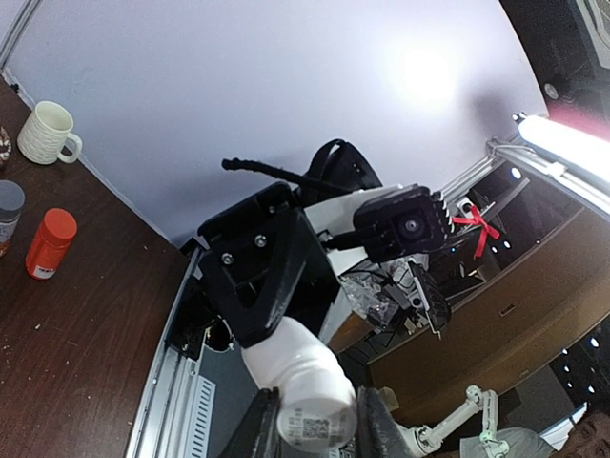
So how far away from us is point (138, 50) in this picture? [cm] Don't use digits. fifty-two centimetres
From where this photo was taken, how far away is point (439, 345)? [cm] Don't use digits. two hundred sixty-five centimetres
How far is point (130, 247) from me, looking through this camera? [cm] Don't use digits. fifty-six centimetres
point (556, 160) further from lens than point (478, 185)
True or false? false
I want to know how far point (412, 173) is from the camera. [cm] Don't use digits. seventy-one centimetres
From the camera, how far is point (514, 107)? [cm] Don't use digits. sixty-three centimetres
